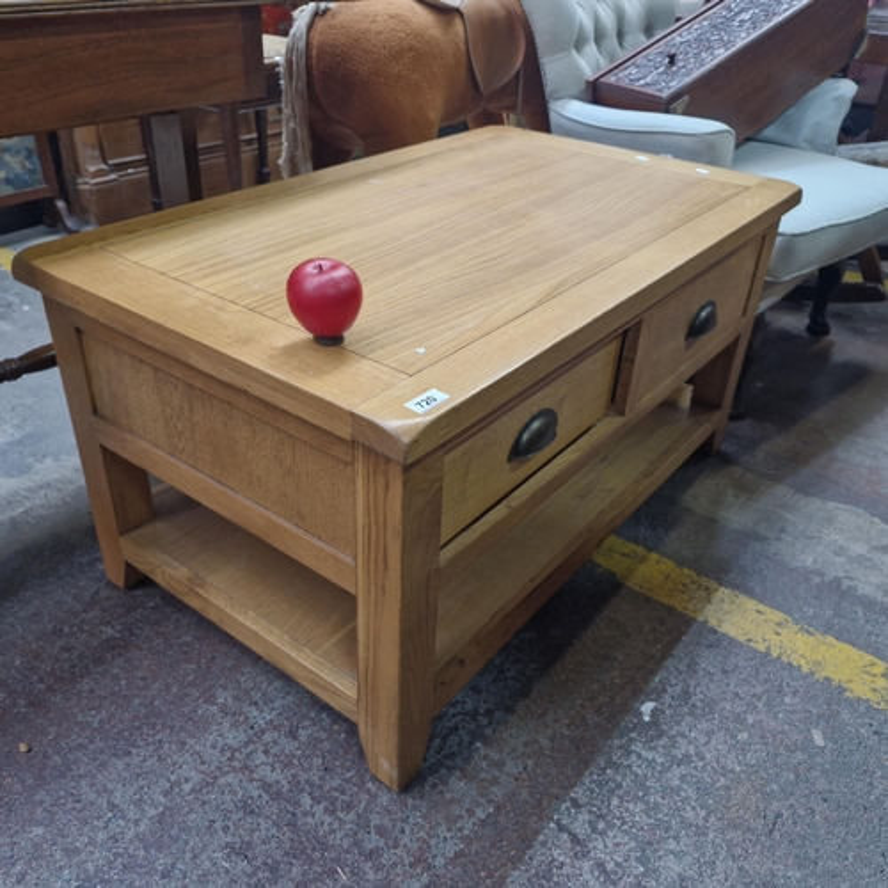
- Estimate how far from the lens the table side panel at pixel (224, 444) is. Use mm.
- 1486 millimetres
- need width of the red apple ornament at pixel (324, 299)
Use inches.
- 3.1 inches
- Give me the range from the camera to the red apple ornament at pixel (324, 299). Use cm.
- 134.1 centimetres
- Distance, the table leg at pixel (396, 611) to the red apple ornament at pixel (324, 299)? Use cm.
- 34.6 centimetres
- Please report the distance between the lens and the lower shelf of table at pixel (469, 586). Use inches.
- 66.7 inches
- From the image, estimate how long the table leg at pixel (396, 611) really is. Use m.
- 0.353 metres
